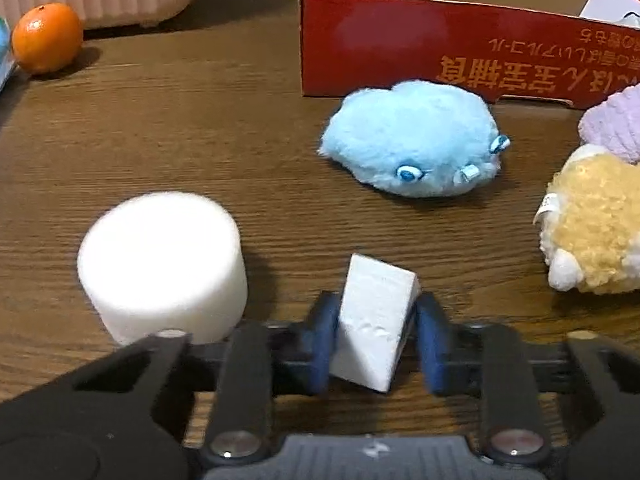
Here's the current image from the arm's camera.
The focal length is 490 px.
the depth move for the white foam block at pixel 379,296 to reach the blue plush toy, relative to the camera, is farther
Looking at the image, the blue plush toy is positioned relative to the white foam block at pixel 379,296 in this vertical direction: up.
